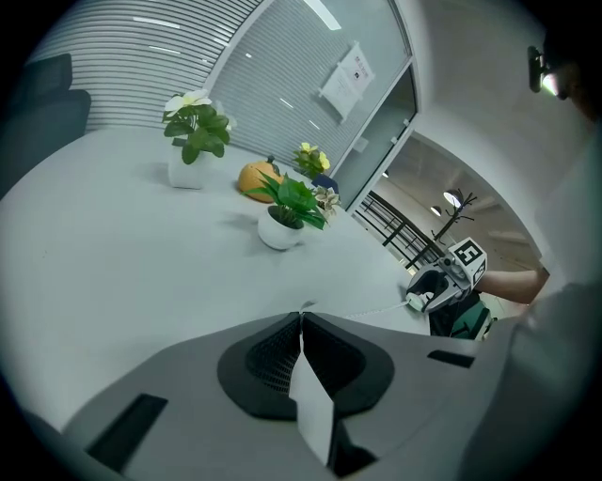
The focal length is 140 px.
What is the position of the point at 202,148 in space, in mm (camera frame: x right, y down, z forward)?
(-131, -127, 148)

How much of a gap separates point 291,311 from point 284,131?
0.936 meters

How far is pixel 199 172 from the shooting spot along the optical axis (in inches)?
7.11

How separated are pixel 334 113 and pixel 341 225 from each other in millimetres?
918

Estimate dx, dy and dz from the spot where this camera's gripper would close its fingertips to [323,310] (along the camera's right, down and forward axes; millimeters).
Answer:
(19, 26, 47)

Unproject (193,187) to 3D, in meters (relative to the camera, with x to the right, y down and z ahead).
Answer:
(-0.177, -0.092, 0.194)

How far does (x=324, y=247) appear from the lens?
0.905ft

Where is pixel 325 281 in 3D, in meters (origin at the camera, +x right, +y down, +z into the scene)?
(0.037, 0.056, 0.200)

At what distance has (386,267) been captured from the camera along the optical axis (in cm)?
37.8

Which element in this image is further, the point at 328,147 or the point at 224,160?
the point at 328,147

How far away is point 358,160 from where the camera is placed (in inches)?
72.26

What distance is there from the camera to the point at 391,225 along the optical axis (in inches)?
87.89

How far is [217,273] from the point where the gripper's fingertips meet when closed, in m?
0.092

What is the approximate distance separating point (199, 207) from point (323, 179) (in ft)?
3.138

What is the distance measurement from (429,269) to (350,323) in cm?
35.2

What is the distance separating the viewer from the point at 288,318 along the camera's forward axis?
0.321 feet

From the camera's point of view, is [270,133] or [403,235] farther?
[403,235]

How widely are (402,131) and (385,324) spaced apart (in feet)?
8.060

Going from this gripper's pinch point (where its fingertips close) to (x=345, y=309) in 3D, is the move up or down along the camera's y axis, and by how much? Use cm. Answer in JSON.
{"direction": "down", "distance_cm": 3.6}

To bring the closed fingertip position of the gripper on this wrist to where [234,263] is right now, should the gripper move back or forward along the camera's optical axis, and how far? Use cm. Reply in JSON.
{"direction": "forward", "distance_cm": 3.5}

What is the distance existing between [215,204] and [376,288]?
330mm

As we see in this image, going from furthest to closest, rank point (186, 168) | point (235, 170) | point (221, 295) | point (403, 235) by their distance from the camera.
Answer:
point (403, 235) > point (235, 170) > point (186, 168) > point (221, 295)

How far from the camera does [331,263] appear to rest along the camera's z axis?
243 millimetres

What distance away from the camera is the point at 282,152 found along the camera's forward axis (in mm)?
817

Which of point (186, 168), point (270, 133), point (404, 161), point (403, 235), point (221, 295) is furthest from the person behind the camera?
point (404, 161)

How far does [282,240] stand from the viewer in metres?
0.173

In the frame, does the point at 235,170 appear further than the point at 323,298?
Yes
